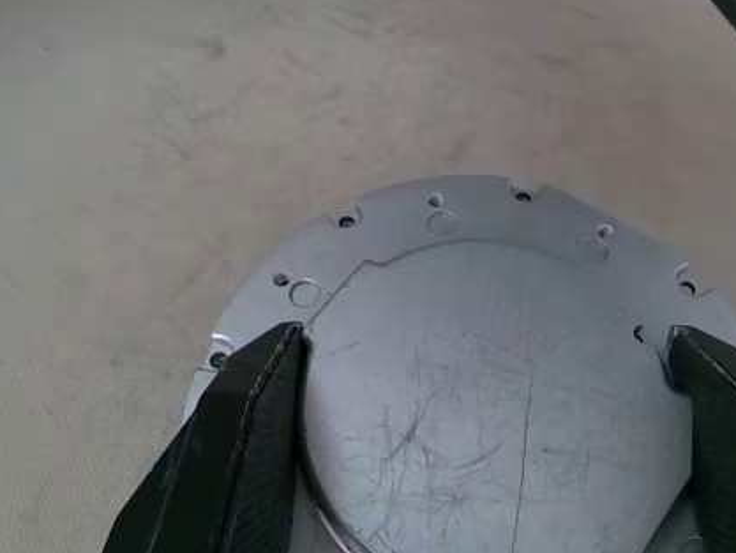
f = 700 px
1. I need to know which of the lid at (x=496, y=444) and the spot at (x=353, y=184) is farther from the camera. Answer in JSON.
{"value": "spot at (x=353, y=184)"}
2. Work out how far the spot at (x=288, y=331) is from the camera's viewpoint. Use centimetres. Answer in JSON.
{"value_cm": 10.4}
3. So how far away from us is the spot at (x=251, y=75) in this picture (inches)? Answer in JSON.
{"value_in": 7.0}
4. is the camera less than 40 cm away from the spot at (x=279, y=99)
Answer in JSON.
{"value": true}
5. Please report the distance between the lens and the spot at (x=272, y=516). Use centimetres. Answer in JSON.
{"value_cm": 8.6}
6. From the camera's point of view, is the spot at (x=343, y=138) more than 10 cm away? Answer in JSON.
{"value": true}
